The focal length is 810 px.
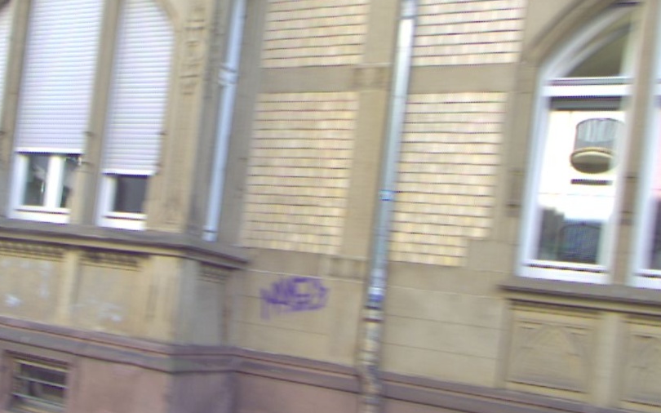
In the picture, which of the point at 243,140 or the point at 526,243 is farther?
the point at 243,140

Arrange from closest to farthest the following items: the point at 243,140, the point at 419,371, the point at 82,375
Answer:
the point at 82,375
the point at 419,371
the point at 243,140

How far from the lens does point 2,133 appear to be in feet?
21.9

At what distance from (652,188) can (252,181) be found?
2.93m

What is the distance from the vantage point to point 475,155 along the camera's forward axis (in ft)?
20.6

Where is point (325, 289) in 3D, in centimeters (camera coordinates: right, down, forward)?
(-5, 62, 639)

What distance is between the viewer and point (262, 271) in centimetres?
662

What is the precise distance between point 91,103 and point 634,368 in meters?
4.36

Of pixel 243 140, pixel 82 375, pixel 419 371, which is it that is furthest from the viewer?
pixel 243 140

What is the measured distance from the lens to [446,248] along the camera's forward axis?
20.5 ft

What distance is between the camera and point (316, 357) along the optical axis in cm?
634

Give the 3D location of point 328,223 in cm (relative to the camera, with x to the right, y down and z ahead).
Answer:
(-3, 13, 649)

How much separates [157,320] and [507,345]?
98.9 inches

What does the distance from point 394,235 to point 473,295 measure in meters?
0.74

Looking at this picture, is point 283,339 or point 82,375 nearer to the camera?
point 82,375

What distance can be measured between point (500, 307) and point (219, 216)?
232 cm

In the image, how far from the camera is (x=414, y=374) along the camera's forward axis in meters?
6.19

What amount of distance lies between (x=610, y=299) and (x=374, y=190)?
1802 mm

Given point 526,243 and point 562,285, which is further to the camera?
point 526,243

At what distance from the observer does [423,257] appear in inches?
247

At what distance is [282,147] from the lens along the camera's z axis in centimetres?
672

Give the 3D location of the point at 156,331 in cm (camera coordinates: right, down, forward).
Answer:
(-126, 87, 574)

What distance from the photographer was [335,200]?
6.49 meters
